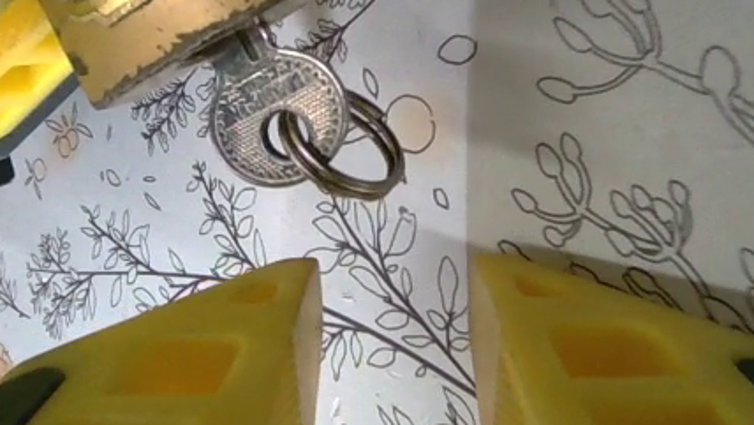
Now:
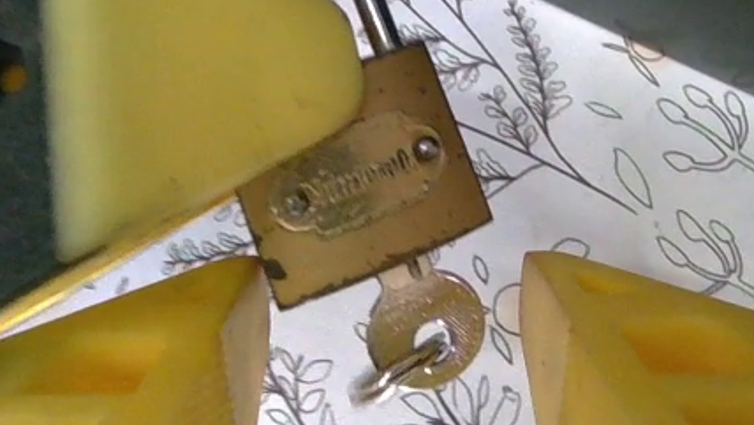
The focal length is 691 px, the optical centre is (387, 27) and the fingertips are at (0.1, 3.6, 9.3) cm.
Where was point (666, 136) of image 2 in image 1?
out of view
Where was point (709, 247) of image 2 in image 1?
[618, 23]
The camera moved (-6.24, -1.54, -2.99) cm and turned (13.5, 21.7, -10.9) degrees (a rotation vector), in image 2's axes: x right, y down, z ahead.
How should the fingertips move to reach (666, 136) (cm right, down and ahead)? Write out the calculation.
Same point in image 1: out of view, so can't triangulate
Estimated depth ≈ 12.5 cm
Right of the camera = (x - centre x) × depth / focal length = (666 - 387) × 12.5 / 691 = 5.0 cm
Down from the camera = (y - centre y) × depth / focal length = (136 - 27) × 12.5 / 691 = 2.0 cm
Offset = (right, down, depth) - fingertips = (5.0, 2.0, 12.5) - (0.1, 3.6, 9.3) = (4.9, -1.6, 3.2) cm
Between the fingers? no
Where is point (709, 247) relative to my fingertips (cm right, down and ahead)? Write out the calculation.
Same point in image 1: (618, 23)
Lens distortion: small
Corrected for the turn = (618, 23) rotated by (-13.5, -21.7, 10.9) degrees = (332, 204)
Parallax in x = 332 - 709 = -377 px
Pixels from centre = 332 - 387 = -55 px
Depth = (focal length × move right - pixels from centre × move ahead) / parallax = (691 × (-6.24) - (-55) × (-2.99)) / (-377) = (-4311.84 - 164.45) / (-377) = -4476.29 / (-377) = 11.9 cm
Right of the camera = (x - centre x) × depth / focal length = (709 - 387) × 11.9 / 691 = 5.5 cm
Down from the camera = (y - centre y) × depth / focal length = (247 - 27) × 11.9 / 691 = 3.8 cm
Offset = (right, down, depth) - fingertips = (5.5, 3.8, 11.9) - (0.1, 3.6, 9.3) = (5.4, 0.2, 2.6) cm
Between the fingers? no
